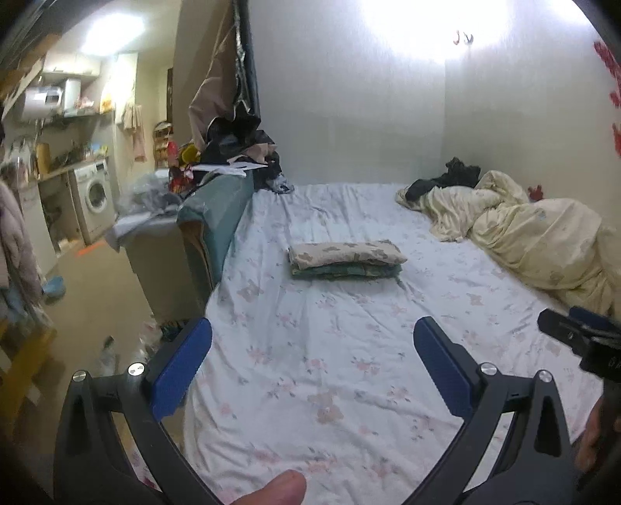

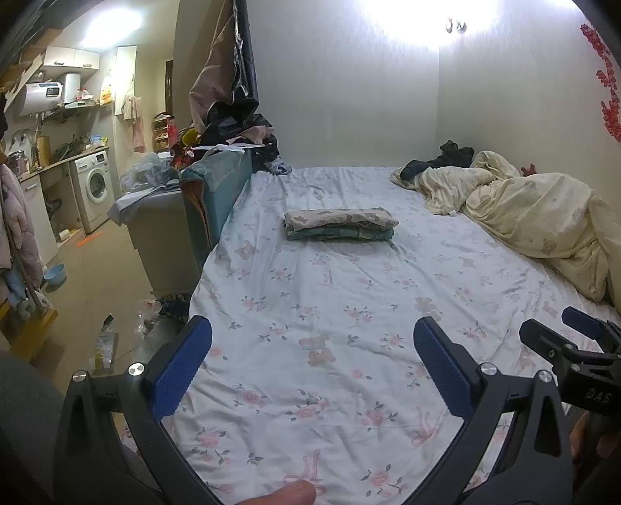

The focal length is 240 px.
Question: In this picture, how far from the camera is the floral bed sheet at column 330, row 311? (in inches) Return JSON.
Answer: {"value_in": 16.9}

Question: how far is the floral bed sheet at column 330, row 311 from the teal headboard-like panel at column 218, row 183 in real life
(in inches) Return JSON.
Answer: {"value_in": 16.6}

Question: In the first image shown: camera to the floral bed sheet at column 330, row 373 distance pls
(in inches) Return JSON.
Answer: {"value_in": 14.8}

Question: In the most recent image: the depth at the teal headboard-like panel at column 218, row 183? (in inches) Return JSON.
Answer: {"value_in": 22.6}

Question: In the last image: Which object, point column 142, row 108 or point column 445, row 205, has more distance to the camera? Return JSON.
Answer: {"value": "point column 142, row 108"}

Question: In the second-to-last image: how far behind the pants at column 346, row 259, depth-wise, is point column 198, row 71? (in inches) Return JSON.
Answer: {"value_in": 20.3}

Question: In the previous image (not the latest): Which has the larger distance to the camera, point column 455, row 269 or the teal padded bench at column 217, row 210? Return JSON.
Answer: {"value": "point column 455, row 269"}

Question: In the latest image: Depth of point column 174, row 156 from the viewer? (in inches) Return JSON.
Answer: {"value_in": 30.4}

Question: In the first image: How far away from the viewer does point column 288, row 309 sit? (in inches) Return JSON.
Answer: {"value_in": 20.4}

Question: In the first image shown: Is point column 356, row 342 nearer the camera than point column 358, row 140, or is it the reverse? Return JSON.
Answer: {"value": "point column 356, row 342"}

